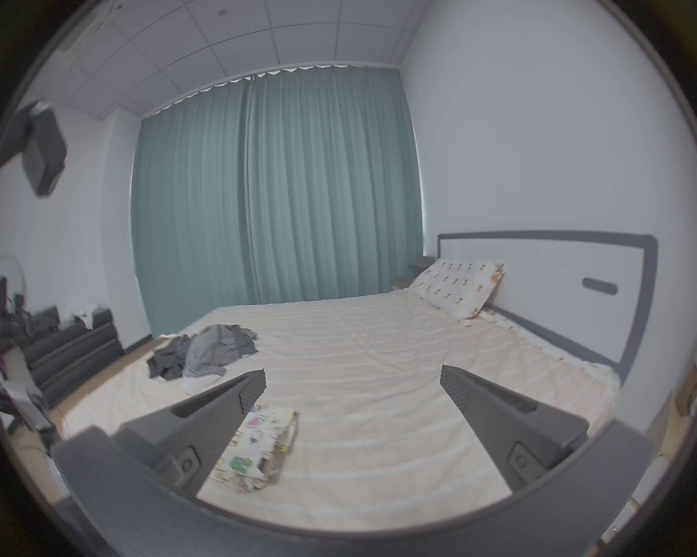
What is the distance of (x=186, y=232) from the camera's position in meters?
1.516

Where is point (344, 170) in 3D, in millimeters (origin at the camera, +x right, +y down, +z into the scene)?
(-33, -1012, 1612)

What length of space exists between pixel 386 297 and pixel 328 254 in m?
0.694

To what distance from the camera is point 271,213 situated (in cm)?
160.2

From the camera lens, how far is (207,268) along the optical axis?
1598 millimetres

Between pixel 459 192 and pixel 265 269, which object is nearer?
pixel 459 192

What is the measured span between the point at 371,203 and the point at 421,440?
174.7cm

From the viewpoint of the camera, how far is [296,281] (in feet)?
5.708

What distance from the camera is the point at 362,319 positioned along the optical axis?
1.057 metres

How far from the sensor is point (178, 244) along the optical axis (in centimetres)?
152.3

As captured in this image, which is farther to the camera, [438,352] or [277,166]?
[277,166]

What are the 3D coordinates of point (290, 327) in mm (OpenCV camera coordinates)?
(-322, 274, 1013)

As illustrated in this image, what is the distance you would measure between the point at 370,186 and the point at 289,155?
0.828m

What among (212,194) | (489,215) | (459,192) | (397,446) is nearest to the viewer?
(397,446)

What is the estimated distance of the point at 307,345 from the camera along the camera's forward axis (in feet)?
2.671

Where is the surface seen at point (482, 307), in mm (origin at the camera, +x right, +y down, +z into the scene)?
(792, 165, 953)

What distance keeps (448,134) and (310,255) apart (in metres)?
1.545

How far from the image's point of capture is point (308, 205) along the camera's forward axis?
1.633m

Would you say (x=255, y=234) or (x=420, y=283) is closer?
(x=420, y=283)

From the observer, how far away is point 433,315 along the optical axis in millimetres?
986

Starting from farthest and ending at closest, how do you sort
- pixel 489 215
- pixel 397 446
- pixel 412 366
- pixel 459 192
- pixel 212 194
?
1. pixel 212 194
2. pixel 459 192
3. pixel 489 215
4. pixel 412 366
5. pixel 397 446

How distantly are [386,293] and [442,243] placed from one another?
0.637 meters

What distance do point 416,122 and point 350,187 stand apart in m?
1.008
